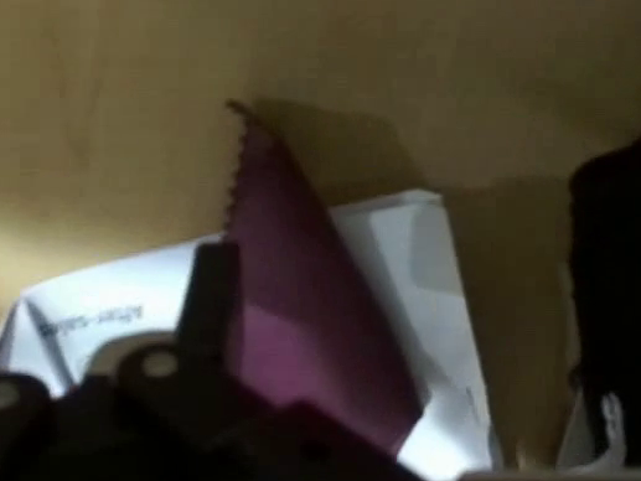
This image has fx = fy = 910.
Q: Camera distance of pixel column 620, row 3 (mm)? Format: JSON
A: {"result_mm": 195}
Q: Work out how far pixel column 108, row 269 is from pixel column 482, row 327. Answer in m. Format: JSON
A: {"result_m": 0.094}
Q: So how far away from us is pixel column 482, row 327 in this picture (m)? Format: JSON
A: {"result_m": 0.232}
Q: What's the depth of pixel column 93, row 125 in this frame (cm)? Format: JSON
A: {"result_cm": 19.5}
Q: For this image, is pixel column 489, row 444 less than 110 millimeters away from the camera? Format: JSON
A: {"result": false}
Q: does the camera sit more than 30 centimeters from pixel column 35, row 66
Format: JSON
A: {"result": false}
